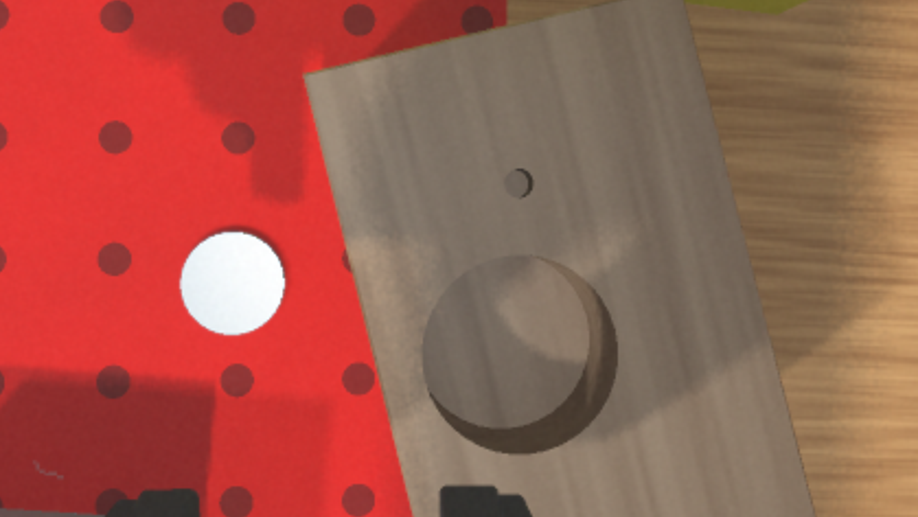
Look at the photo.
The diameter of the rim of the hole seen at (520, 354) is 31 millimeters.
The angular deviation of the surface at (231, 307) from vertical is 90°.
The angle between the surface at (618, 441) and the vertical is 90°.
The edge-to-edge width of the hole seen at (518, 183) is 5 millimeters.
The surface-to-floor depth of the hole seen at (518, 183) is 4 millimeters.
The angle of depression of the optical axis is 82°.
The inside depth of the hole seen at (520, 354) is 16 millimeters.
